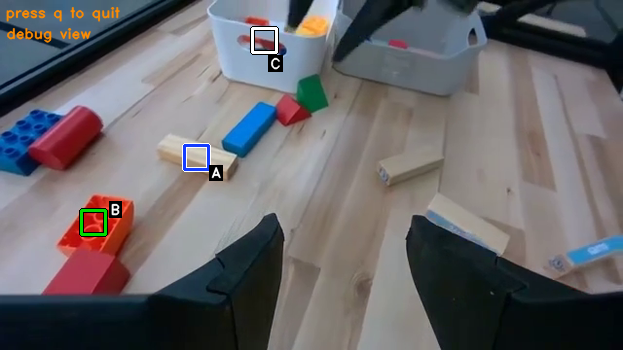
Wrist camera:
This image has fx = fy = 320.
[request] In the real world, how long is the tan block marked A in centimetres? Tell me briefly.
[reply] Roughly 8.0 centimeters.
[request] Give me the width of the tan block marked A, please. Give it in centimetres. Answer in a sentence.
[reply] I'd estimate 2.7 centimeters.
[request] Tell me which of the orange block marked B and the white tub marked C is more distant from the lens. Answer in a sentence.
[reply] It would be the white tub.
